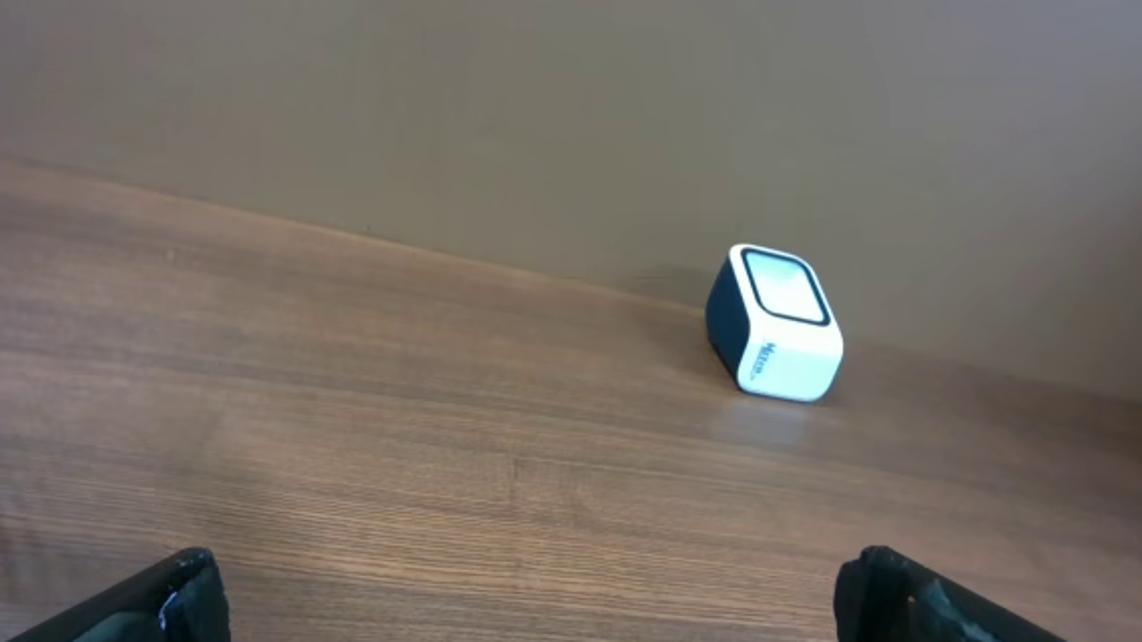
How wide is the small box, for grasping purposes? Answer in centimetres. Digits only.
Answer:
11.4
The small box is how far from the camera? Answer in centimetres. Digits only.
Answer:
52.3
